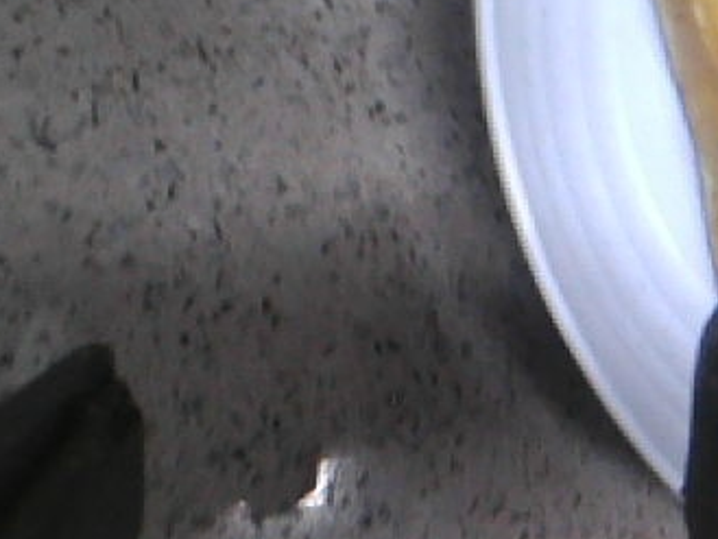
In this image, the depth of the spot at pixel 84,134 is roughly 18.2 cm.
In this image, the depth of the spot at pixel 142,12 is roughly 18.5 cm.
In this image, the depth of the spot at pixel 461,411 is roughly 19.9 cm.
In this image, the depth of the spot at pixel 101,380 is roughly 10.4 cm.
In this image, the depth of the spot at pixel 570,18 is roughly 20.0 cm.
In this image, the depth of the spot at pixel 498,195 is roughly 20.1 cm.
